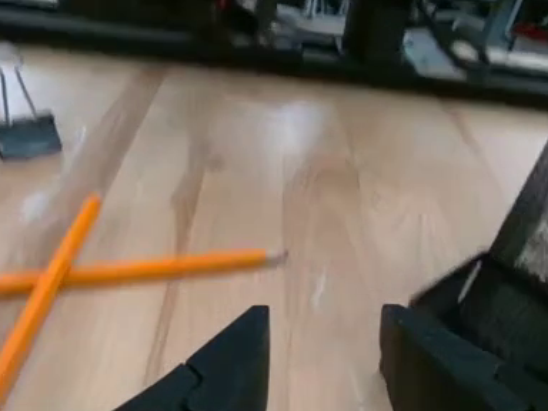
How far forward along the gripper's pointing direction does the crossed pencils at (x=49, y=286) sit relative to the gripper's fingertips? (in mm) 66 millimetres forward.
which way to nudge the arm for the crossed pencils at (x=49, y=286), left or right Left, judging by the image.
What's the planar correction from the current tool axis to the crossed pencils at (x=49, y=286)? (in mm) You'd move 100 millimetres left and 23 millimetres down.
